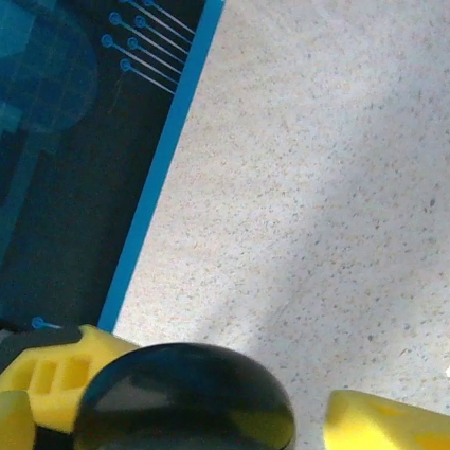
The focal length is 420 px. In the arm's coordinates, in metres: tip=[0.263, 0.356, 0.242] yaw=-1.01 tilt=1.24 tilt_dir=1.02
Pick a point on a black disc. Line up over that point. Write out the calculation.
Black disc: pixel (186, 409)
Where the gripper would land: (178, 412)
Offset right in the picture ~ 0.018 m
Offset up in the picture ~ -0.003 m
Picture right, in the arm's axes = (cos(yaw), sin(yaw)) = (cos(-1.01), sin(-1.01)) = (0.532, -0.847)
Picture up, in the arm's axes = (-sin(yaw), cos(yaw)) = (0.847, 0.532)
Move = offset right * picture right + offset up * picture up = 0.018 * (0.532, -0.847) + (-0.003) * (0.847, 0.532) = (0.007, -0.017) m
Target = tip + move = (0.263, 0.356) + (0.007, -0.017) = (0.270, 0.339) m
Length of the move = sqrt(0.007**2 + (-0.017)**2) = 0.018 m
Lined up before the move (within 0.02 m)? 0.018 < 0.02, so yes
